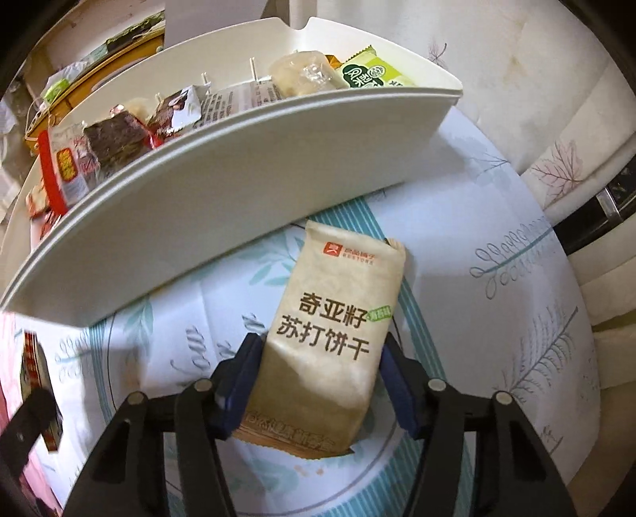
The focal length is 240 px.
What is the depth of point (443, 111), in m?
0.094
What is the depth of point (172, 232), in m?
0.090
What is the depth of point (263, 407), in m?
0.095
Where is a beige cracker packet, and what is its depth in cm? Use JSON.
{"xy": [310, 399], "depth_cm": 9.5}
